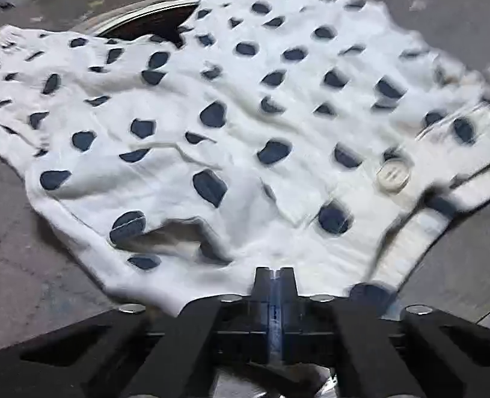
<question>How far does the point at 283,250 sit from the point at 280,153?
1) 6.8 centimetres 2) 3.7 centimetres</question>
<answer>1)</answer>
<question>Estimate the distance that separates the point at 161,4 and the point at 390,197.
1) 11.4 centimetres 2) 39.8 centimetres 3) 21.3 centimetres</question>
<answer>2)</answer>
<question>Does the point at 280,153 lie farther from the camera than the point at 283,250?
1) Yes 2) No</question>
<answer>1)</answer>
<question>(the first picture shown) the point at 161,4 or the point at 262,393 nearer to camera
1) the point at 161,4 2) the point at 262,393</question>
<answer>2)</answer>
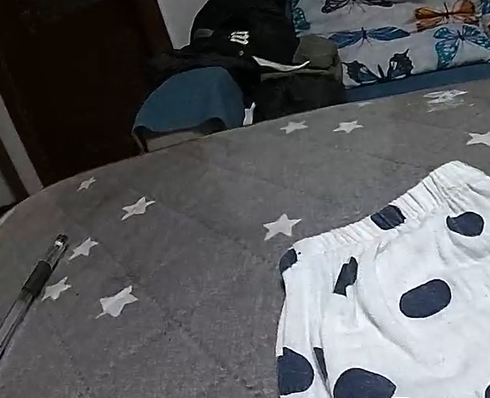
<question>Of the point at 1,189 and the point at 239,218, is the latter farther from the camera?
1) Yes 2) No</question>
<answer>2)</answer>
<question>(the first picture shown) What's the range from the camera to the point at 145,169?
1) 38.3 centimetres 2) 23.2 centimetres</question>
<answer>2)</answer>
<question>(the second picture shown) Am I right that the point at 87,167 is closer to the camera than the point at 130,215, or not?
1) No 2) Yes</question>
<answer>1)</answer>
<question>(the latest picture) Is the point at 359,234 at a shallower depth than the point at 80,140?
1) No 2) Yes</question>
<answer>2)</answer>
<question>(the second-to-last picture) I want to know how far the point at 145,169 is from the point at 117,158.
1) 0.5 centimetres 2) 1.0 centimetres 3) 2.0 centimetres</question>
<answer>3)</answer>
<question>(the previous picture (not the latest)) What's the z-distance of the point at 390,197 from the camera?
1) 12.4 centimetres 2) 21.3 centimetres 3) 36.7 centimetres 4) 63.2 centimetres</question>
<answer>2)</answer>
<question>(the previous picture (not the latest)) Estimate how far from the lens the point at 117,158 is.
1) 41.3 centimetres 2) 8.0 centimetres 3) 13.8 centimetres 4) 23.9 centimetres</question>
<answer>4)</answer>
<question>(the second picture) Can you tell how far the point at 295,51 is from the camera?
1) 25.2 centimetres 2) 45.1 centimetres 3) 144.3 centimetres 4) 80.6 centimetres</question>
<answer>3)</answer>
